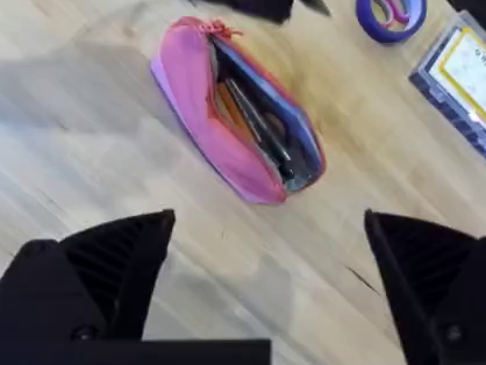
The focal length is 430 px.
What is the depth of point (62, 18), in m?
0.458
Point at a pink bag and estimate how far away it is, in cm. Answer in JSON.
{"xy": [199, 52], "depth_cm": 41.7}
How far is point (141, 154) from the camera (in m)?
0.469
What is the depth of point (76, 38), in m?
0.461
